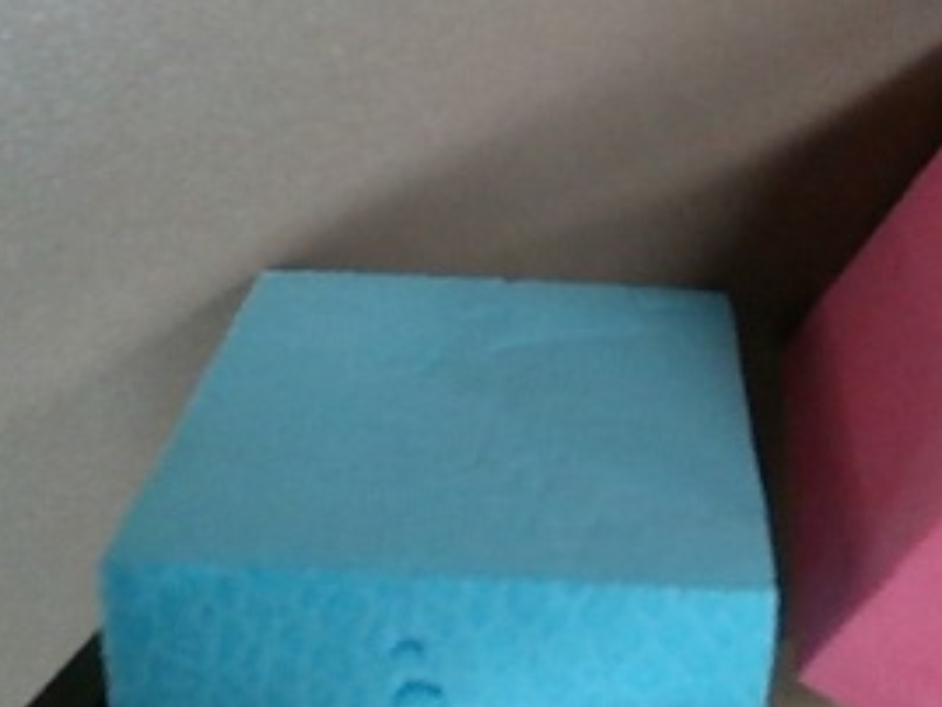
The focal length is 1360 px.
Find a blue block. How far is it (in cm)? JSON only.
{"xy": [449, 638], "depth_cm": 11.9}
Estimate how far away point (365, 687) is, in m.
0.121
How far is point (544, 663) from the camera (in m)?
0.120
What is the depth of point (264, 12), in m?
0.158
